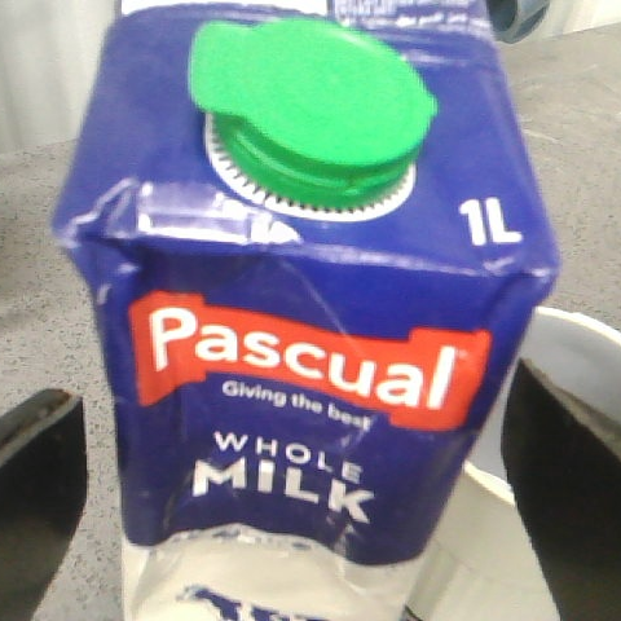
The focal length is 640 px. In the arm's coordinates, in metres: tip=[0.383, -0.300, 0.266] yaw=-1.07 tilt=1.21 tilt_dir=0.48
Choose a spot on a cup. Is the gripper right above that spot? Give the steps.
Cup: pixel (481, 575)
Spot straight below the gripper: (292, 466)
Error right in the image ≈ 0.065 m
Error up in the image ≈ 0.024 m, after correcting for the viewing angle (in raw pixels, the point is below the landing spot)
Image right, in the arm's axes = (cos(yaw), sin(yaw)) = (cos(-1.07), sin(-1.07)) = (0.480, -0.877)
Image up, in the arm's axes = (-sin(yaw), cos(yaw)) = (0.877, 0.480)
Move = error right × image right + error up × image up = 0.065 × (0.480, -0.877) + 0.024 × (0.877, 0.480) = (0.052, -0.045) m
New position = tip + move = (0.383, -0.300) + (0.052, -0.045) = (0.435, -0.345) m
Distance to move = √(0.052² + (-0.045)²) = 0.069 m
Lined up (within 0.02 m)? 0.069 ≥ 0.02, so no
